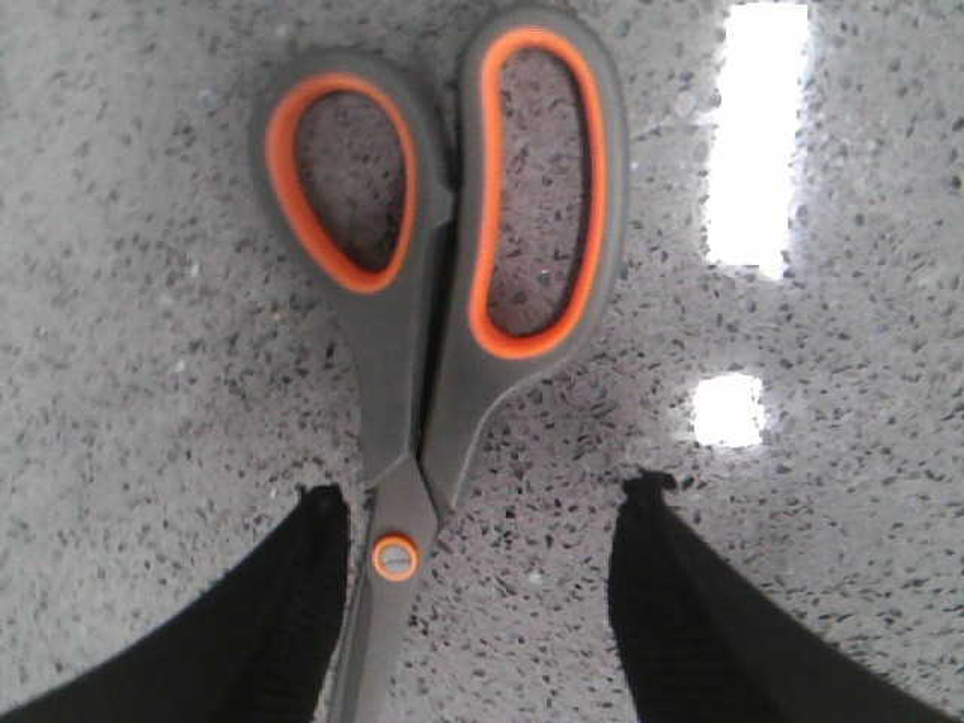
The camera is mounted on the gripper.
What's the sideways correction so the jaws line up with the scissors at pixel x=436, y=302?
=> 0.3 inches left
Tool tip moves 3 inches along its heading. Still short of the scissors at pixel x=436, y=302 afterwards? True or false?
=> False
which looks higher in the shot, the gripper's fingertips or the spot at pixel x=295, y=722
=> The gripper's fingertips
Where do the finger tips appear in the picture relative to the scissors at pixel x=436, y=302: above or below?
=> Below
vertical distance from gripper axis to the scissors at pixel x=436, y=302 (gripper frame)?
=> 0.9 inches up
